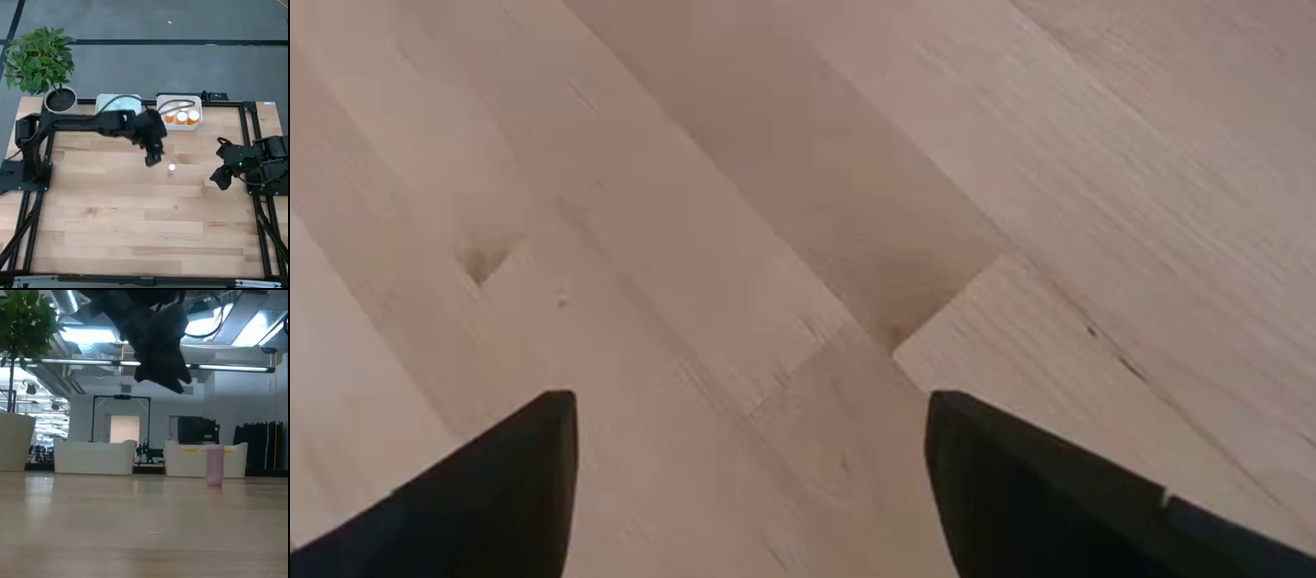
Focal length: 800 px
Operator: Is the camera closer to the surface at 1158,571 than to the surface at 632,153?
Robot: Yep.
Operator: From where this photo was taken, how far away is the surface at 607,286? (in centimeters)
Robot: 26.2
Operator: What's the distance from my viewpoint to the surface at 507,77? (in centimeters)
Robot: 27.3
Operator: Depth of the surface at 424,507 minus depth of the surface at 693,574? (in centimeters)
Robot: -18.8
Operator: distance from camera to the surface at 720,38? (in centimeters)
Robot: 25.3
